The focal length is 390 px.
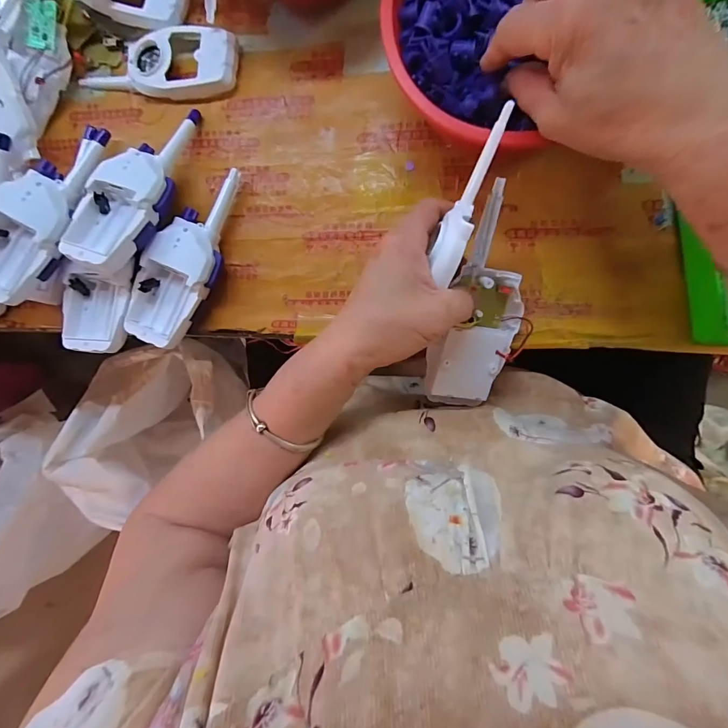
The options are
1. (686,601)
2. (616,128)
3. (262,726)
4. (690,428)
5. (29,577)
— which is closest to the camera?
(262,726)

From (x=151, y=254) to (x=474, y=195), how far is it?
0.267 m

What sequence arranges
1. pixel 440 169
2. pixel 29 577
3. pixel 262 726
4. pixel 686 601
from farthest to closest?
pixel 29 577, pixel 440 169, pixel 686 601, pixel 262 726

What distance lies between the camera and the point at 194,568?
245 millimetres

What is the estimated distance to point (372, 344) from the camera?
23.9 cm

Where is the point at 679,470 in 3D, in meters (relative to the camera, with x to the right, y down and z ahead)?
(0.272, 0.091, 0.357)

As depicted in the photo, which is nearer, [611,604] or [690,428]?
[611,604]

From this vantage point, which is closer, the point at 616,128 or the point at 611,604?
the point at 611,604

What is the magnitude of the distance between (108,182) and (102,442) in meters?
0.413

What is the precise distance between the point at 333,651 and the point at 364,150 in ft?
1.137

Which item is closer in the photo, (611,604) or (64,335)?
(611,604)

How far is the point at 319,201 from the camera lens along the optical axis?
34.1 centimetres

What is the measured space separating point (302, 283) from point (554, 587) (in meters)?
0.277

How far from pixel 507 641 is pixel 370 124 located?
364 mm

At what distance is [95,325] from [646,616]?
42.8 cm

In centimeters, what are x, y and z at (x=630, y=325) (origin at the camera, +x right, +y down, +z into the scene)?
(20.5, -3.1, 31.3)

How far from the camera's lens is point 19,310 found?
382 millimetres

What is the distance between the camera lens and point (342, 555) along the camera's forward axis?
188mm

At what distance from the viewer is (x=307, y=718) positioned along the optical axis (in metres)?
0.141

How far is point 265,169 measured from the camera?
34.9 cm

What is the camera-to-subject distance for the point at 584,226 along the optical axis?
0.316 meters

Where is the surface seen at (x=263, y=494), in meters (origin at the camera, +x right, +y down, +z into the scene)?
(-0.072, 0.092, 0.279)

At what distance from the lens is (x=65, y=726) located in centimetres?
15.4
